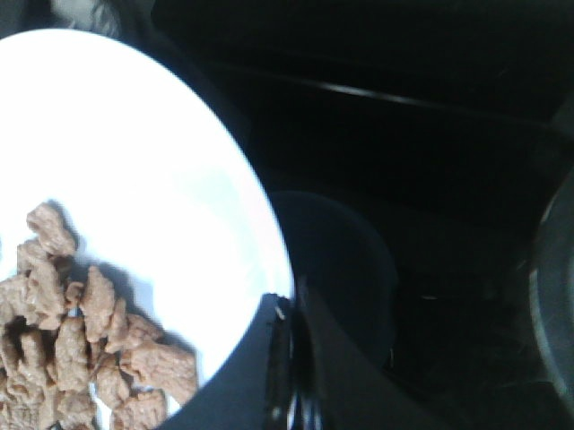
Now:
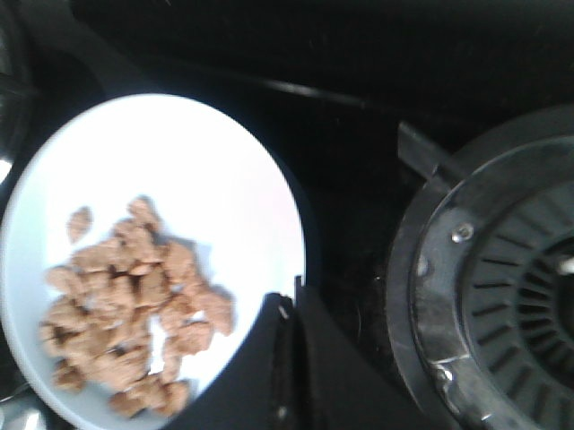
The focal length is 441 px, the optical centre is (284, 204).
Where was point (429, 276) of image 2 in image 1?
out of view
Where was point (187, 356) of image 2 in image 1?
hidden
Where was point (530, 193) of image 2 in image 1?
out of view
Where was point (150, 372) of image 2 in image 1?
hidden
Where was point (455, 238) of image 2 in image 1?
out of view
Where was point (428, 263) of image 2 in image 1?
out of view
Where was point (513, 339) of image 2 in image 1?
out of view
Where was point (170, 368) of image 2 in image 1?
hidden
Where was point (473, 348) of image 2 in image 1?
out of view
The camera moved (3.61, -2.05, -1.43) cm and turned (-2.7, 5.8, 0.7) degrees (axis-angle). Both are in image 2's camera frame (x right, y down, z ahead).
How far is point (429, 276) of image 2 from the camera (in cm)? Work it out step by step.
Same point in image 1: out of view, so can't triangulate
Depth by eye ≈ 21.2 cm
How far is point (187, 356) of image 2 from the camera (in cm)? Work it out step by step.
Same point in image 1: hidden, so can't triangulate
Depth by eye ≈ 24.6 cm
